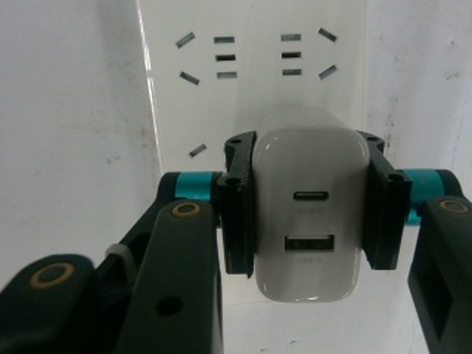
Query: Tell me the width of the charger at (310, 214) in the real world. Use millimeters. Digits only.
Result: 23
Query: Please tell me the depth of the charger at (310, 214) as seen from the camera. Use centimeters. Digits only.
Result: 7
